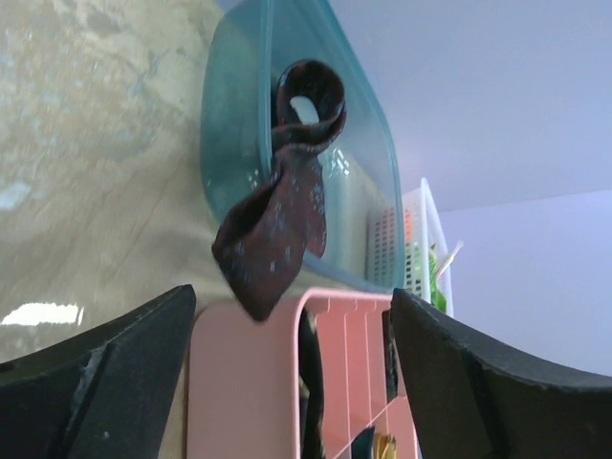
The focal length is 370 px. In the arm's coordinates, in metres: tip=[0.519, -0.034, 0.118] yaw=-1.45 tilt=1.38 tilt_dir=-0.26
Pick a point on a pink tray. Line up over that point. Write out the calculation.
Pink tray: at (243, 415)
Spot straight below the gripper: (280, 294)
Error right in the picture ≈ 0.056 m (measured parallel to the ground, though from here the point appears left of the landing spot)
Error up in the picture ≈ -0.055 m
Picture right, in the arm's axes = (cos(yaw), sin(yaw)) = (cos(-1.45), sin(-1.45)) = (0.121, -0.993)
Picture up, in the arm's axes = (-sin(yaw), cos(yaw)) = (0.993, 0.121)
Move = error right × picture right + error up × picture up = 0.056 × (0.121, -0.993) + (-0.055) × (0.993, 0.121) = (-0.048, -0.062) m
Goal = tip + move = (0.519, -0.034) + (-0.048, -0.062) = (0.471, -0.096) m
Length of the move = √((-0.048)² + (-0.062)²) = 0.078 m
Lined up already (within 0.02 m)? 0.078 ≥ 0.02, so no
